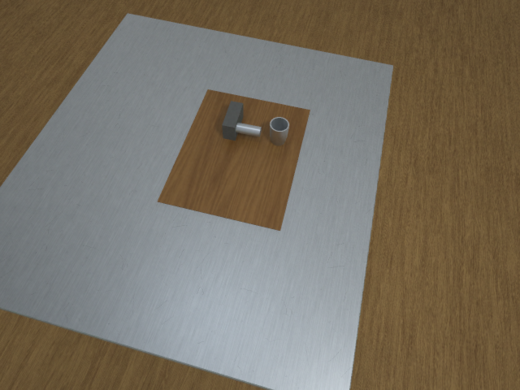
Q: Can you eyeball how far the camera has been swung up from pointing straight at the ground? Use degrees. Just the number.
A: 31
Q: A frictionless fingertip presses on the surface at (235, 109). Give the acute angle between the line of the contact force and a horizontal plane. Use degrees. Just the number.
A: 89
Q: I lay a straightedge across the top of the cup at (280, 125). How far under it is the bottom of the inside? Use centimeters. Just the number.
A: 5.8
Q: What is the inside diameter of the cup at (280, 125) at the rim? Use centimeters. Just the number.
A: 4.5
